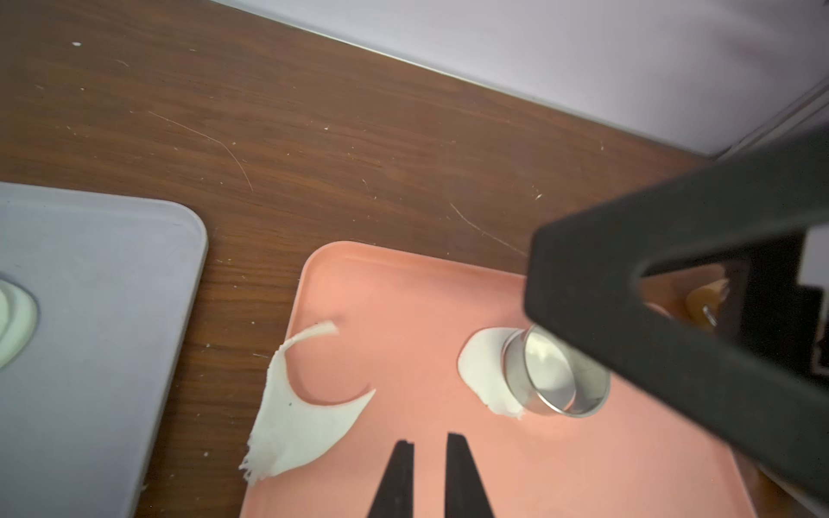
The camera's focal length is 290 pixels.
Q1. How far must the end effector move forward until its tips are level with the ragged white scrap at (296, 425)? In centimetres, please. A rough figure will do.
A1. ~6 centimetres

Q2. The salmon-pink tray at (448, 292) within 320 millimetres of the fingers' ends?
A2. yes

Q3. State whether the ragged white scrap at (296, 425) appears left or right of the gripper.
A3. left

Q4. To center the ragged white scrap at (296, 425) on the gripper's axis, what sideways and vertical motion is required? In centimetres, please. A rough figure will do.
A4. left 7 centimetres; down 7 centimetres

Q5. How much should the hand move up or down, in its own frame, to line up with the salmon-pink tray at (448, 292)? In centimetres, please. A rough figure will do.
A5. down 4 centimetres

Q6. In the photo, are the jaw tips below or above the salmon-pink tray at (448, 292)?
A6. below

